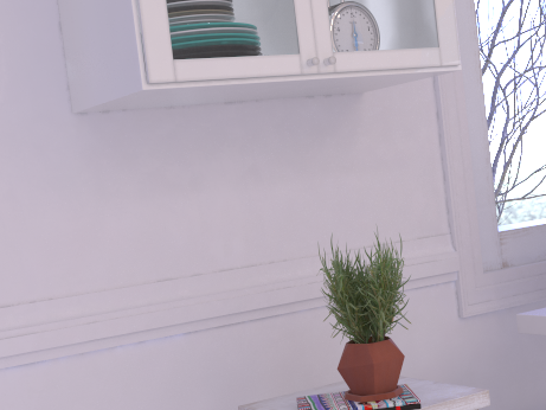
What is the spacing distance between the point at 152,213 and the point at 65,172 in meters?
0.23

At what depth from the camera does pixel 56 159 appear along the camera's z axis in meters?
2.36

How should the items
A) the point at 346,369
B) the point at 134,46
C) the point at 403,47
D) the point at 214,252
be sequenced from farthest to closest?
the point at 214,252 → the point at 403,47 → the point at 346,369 → the point at 134,46

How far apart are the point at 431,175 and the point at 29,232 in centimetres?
116

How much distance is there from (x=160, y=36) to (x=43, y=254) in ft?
1.94

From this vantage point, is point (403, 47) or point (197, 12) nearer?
point (197, 12)

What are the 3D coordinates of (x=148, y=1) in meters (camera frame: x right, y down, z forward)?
(-0.24, -0.39, 2.06)

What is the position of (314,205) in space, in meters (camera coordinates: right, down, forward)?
(0.11, 0.00, 2.72)

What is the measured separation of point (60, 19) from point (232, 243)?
67cm

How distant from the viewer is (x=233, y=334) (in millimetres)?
2578

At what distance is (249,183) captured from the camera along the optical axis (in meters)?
2.62

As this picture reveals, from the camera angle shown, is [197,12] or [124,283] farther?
[124,283]

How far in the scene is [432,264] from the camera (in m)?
2.88

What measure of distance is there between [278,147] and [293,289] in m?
0.36

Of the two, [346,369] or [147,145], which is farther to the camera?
[147,145]

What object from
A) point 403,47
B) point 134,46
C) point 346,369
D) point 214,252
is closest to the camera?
point 134,46

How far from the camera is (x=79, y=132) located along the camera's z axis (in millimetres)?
2393

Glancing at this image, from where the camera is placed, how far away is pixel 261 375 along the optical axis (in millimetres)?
2611

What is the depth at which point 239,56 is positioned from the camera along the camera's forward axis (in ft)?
7.09

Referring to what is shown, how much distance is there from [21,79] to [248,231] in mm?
663

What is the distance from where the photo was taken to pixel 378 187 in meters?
2.83

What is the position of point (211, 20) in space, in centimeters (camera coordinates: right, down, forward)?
(-12, -37, 213)

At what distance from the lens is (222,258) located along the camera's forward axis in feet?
8.43
